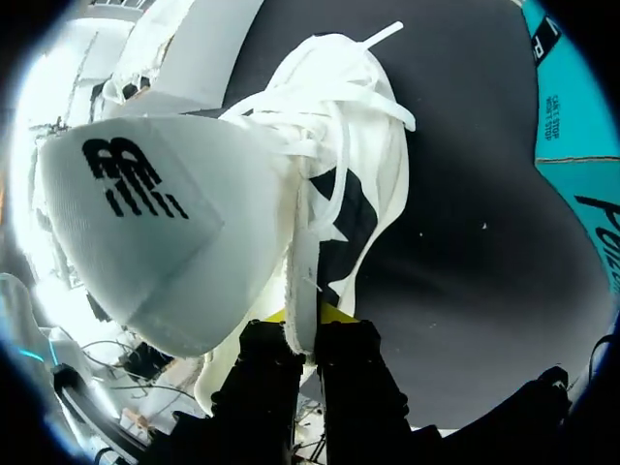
Query: Distance from the point at x=474, y=135 to the point at x=472, y=232?
(A) 3.8 cm (B) 17.0 cm (C) 8.0 cm
Result: C
Query: Distance from the point at x=409, y=376 to the point at x=408, y=232?
(A) 4.1 cm (B) 1.9 cm (C) 8.7 cm (D) 18.4 cm
Result: D
Query: Distance from the point at x=392, y=251 to the point at x=372, y=275?
(A) 2.9 cm (B) 4.2 cm
Result: A
Query: Which is nearer in depth, the point at x=372, y=275 or the point at x=472, y=232?
(A) the point at x=372, y=275 (B) the point at x=472, y=232
Result: B
Query: Say the depth of the point at x=398, y=91.
(A) 13.1 cm (B) 4.0 cm (C) 2.2 cm (D) 7.2 cm
Result: A
Query: So how far away from us is the point at x=474, y=135 in this picture?
(A) 7.5 cm (B) 11.4 cm
Result: B
Query: Is the point at x=392, y=251 less than 20 cm away from where the picture was taken?
(A) No (B) Yes
Result: B
